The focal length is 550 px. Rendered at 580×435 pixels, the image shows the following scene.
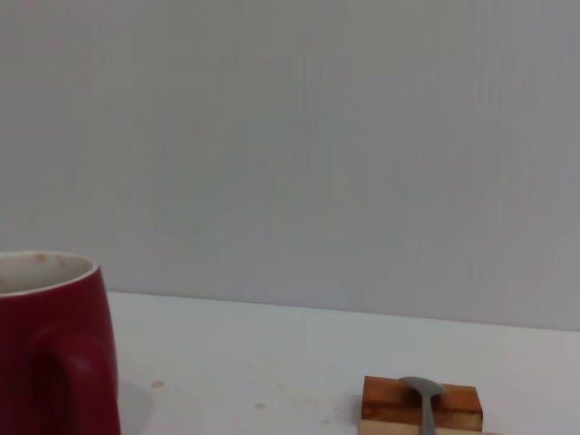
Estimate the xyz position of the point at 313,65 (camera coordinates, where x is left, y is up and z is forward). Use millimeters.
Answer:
(-13, 118, 423)

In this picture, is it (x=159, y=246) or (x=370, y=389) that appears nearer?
(x=370, y=389)

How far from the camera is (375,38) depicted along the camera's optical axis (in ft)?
1.34

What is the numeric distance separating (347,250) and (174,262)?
155mm

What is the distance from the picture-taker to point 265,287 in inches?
18.88

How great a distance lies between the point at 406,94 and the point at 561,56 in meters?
0.11

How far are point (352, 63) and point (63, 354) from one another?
0.976 ft

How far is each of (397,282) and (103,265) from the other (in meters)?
0.26

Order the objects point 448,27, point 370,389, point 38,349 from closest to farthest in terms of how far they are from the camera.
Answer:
point 38,349 < point 370,389 < point 448,27

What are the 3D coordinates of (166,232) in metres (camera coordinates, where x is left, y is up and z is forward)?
(0.114, -0.012, 0.483)

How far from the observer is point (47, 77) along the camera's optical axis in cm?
46.3

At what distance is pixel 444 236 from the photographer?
1.445 feet

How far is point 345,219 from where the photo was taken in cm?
45.1

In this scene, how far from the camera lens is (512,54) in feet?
1.30

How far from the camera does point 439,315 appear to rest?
45.8 cm

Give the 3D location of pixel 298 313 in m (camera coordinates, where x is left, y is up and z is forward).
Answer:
(-0.002, -0.080, 0.464)

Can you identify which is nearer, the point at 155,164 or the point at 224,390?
the point at 224,390

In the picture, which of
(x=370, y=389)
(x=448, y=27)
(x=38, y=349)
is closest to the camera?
(x=38, y=349)

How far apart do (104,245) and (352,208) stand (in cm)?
22.6

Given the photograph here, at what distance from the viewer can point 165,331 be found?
418 mm

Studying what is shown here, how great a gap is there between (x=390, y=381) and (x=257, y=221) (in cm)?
20.1

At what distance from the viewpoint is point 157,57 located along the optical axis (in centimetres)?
44.2
